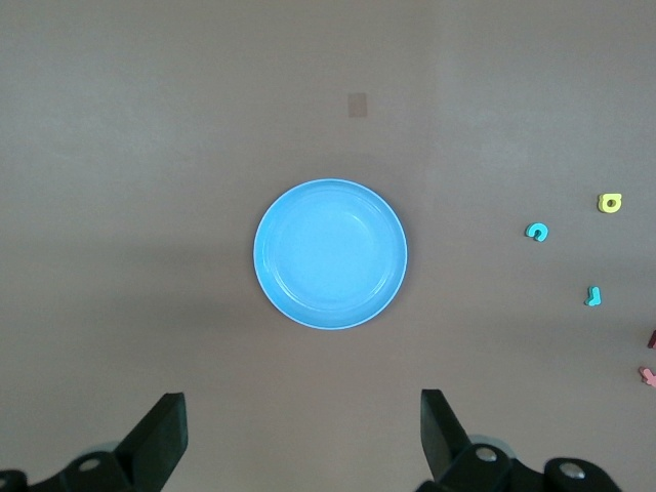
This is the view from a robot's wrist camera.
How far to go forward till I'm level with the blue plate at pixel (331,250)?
The blue plate at pixel (331,250) is 374 millimeters ahead.
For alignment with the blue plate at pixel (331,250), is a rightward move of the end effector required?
Yes.
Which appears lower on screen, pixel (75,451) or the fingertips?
In the image, pixel (75,451) appears lower than the fingertips.
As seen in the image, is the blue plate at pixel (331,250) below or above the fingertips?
The blue plate at pixel (331,250) appears above the fingertips in the image.
